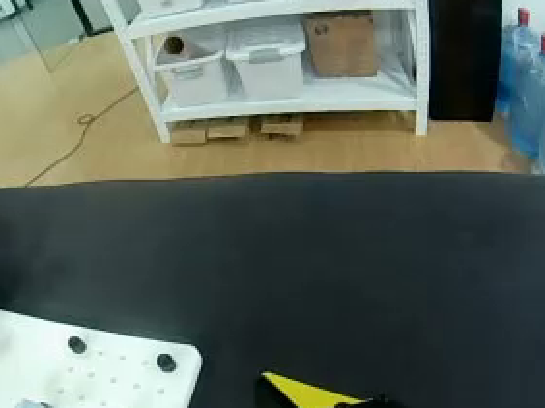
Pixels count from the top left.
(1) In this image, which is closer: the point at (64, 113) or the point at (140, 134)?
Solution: The point at (140, 134)
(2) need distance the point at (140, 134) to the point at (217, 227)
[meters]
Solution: 1.680 m
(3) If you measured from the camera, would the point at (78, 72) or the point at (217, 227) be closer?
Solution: The point at (217, 227)
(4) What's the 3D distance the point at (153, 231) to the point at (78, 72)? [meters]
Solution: 2.798 m
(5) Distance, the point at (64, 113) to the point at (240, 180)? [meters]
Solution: 2.252 m
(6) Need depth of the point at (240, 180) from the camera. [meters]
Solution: 0.416 m
